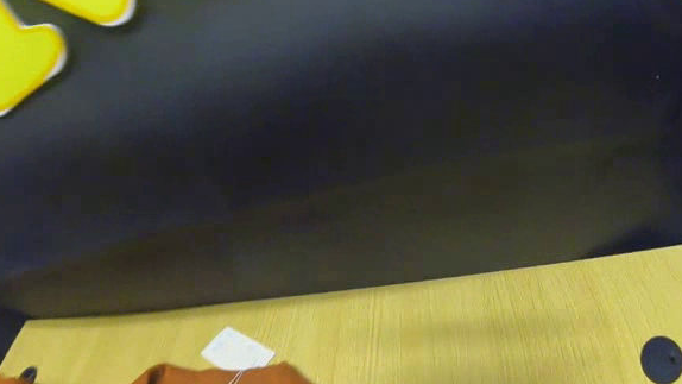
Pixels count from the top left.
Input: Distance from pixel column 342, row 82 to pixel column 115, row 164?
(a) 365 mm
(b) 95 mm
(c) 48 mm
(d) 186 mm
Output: (d)
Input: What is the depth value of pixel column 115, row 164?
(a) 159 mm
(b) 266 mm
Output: (b)
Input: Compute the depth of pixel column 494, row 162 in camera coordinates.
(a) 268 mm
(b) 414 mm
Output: (a)
